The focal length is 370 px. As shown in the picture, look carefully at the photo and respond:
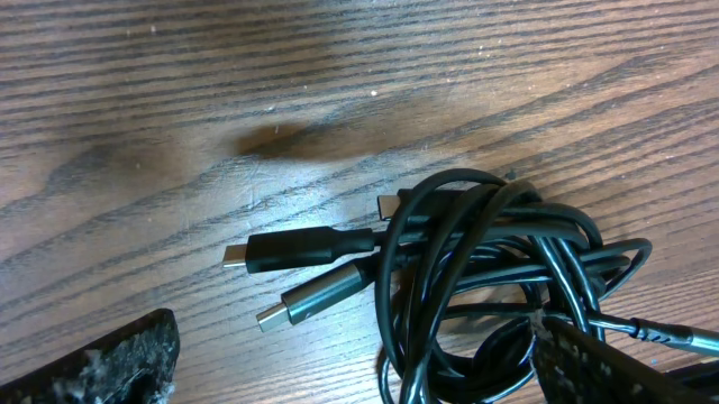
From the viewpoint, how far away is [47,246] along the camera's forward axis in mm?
122

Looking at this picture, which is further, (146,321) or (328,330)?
(328,330)

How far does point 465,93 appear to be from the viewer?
0.400 ft

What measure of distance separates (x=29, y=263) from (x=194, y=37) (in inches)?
3.83

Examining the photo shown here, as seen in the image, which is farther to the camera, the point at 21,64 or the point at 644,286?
the point at 644,286

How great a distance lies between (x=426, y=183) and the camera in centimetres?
10.4

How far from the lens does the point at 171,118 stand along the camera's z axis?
109 millimetres

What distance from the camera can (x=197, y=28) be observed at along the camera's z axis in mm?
100

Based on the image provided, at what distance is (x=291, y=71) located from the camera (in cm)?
10.9

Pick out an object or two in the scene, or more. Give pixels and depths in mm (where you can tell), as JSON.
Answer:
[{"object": "bundled cables", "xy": [483, 279]}, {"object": "table", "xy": [169, 91], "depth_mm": 106}]

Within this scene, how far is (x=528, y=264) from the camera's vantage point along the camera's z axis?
137mm

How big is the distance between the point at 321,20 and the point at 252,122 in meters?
0.04

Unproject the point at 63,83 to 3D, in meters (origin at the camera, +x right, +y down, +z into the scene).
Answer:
(-0.083, -0.033, 0.100)

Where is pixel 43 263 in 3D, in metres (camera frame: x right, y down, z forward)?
(-0.109, 0.021, 0.124)

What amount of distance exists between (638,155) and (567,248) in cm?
5.7

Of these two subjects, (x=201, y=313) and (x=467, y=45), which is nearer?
(x=467, y=45)

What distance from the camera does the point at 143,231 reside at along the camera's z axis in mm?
125
